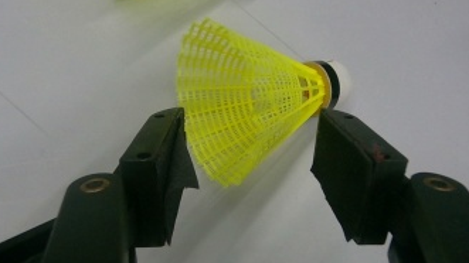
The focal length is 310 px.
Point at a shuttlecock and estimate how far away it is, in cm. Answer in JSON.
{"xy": [251, 92], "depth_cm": 14.8}
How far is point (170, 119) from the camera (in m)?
0.102
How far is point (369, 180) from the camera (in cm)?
7.9
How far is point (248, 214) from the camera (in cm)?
14.5
